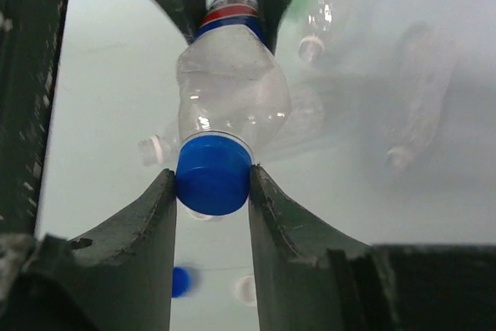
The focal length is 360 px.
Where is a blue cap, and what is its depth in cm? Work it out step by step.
Pixel: (215, 163)
Opposite edges: (209, 214), (217, 135)
Span in pixels = sqrt((217 - 209)^2 + (214 - 135)^2) = 79 px
Real span ≈ 3.0 cm
Distance = focal length * real span / span in pixels = 360 * 3.0 / 79 = 13.7 cm
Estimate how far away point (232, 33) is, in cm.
18.3
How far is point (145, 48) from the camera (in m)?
0.443
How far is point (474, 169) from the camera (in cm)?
50.9
